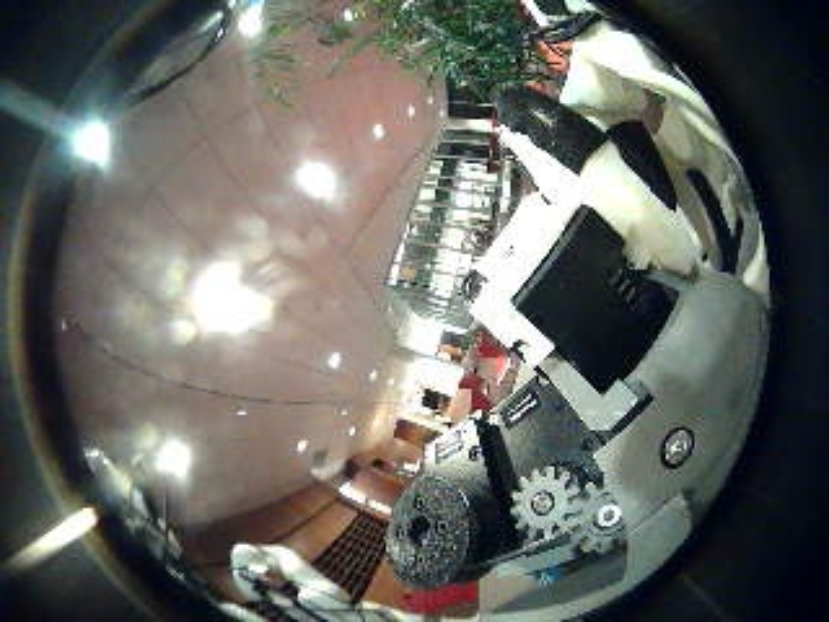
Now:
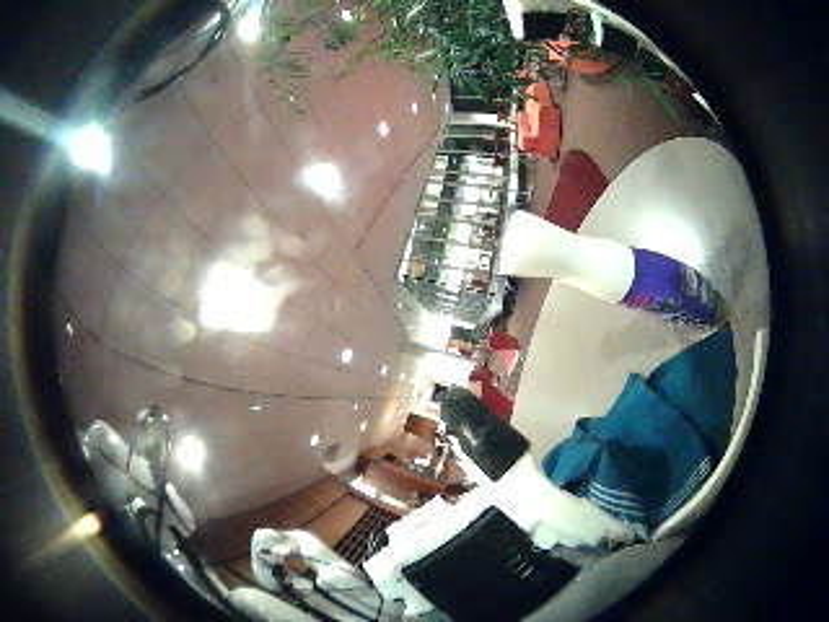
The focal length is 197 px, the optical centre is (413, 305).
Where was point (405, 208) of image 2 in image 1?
[398, 211]
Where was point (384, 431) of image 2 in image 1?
[373, 436]
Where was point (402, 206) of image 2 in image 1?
[395, 209]
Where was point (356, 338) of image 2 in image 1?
[346, 342]
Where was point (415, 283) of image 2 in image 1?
[407, 288]
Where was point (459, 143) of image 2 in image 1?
[454, 149]
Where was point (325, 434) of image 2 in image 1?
[312, 439]
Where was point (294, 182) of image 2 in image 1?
[288, 182]
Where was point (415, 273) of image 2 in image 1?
[407, 278]
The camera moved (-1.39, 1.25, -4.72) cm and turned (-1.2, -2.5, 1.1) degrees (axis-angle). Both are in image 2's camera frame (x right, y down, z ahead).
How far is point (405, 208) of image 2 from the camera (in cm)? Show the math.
Same point in image 1: (398, 211)
Lens distortion: small
Without the rotation = (398, 211) rotated by (1.2, 2.5, -1.1) degrees = (405, 206)
Shift in y = 206 - 208 = -2 px, too small to triangulate
Estimated depth ~ 406.9 cm
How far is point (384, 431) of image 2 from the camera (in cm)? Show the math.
Same point in image 1: (373, 436)
Lens distortion: too large to triangulate
Estimated depth ~ 543.0 cm
